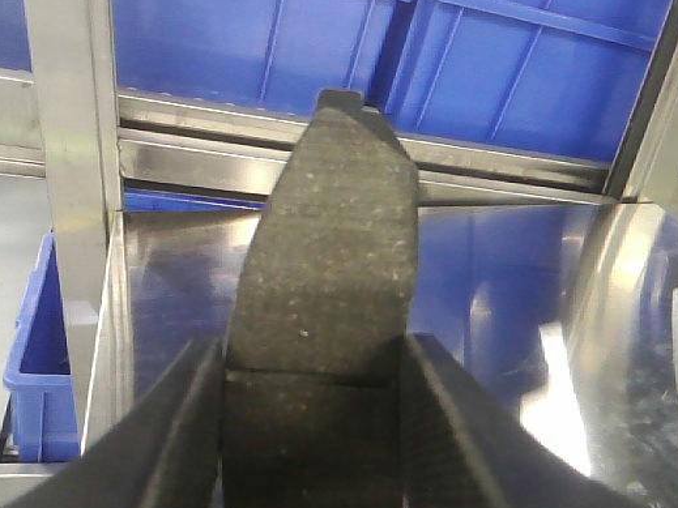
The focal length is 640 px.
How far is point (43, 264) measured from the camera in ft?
3.02

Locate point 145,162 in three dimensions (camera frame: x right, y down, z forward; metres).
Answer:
(-0.188, -0.089, 0.615)

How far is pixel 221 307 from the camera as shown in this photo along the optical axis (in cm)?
50.9

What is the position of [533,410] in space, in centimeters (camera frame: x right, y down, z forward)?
(13.4, 10.8, 45.9)

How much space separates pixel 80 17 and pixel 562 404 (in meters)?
0.48

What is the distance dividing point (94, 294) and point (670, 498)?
1.737 ft

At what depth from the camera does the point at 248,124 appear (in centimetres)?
66.3

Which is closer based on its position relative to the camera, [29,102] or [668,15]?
[29,102]

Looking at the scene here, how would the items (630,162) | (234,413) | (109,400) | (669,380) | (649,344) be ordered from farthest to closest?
1. (630,162)
2. (649,344)
3. (669,380)
4. (109,400)
5. (234,413)

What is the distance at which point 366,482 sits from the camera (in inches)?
4.70

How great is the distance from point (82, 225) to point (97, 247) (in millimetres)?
28

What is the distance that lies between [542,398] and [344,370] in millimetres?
391

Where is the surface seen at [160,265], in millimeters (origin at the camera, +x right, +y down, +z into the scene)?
(-154, 10, 549)

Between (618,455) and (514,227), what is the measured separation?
0.30 m

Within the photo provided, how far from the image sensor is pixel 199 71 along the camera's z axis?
0.71 metres

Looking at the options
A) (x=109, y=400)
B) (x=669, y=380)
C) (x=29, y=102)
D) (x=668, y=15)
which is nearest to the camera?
(x=109, y=400)

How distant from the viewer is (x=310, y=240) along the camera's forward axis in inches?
4.59

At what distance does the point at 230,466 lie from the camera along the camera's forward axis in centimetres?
11.6

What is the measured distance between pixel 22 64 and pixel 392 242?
62.4cm

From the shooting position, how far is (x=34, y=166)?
622 millimetres

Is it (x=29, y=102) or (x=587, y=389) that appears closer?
(x=587, y=389)

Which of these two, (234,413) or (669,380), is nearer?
(234,413)

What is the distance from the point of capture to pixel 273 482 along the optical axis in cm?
11.8
